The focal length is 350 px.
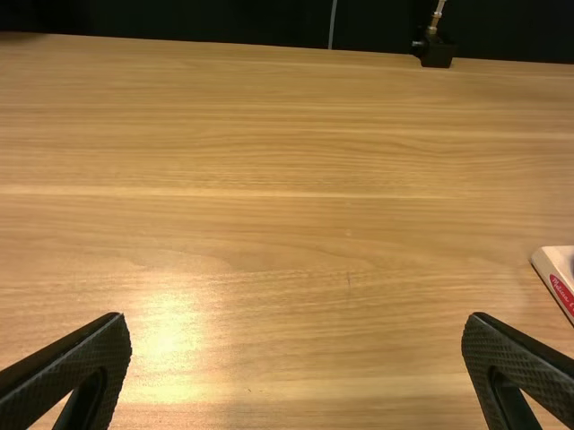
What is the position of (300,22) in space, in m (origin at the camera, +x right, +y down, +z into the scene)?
(0.015, -0.296, 0.540)

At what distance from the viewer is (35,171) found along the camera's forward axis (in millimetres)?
307

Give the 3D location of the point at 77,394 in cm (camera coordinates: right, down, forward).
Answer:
(-4.0, 3.4, 6.5)

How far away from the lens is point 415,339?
0.221 metres

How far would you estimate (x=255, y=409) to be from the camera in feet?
0.610

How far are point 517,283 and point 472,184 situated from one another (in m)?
0.117

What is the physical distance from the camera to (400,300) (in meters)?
0.241

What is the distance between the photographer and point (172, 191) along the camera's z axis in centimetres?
30.2

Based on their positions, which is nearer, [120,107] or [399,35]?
[120,107]

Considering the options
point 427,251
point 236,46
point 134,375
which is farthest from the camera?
point 236,46

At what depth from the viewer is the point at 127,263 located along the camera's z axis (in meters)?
0.246

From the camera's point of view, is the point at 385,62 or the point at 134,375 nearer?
the point at 134,375

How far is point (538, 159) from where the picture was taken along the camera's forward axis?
38.1 cm

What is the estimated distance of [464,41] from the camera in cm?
57.5

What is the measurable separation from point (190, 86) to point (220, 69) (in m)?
0.065

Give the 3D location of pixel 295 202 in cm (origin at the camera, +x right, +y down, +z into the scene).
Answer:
(0.5, -0.9, 30.3)

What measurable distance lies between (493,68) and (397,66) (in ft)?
0.550

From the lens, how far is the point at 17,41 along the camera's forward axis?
495 mm

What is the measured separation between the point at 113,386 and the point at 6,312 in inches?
7.78

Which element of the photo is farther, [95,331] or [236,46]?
[236,46]

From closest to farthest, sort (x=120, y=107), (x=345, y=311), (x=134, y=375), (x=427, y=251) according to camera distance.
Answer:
(x=134, y=375) → (x=345, y=311) → (x=427, y=251) → (x=120, y=107)

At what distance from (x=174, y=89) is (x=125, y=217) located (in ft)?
0.726

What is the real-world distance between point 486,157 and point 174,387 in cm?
36.9
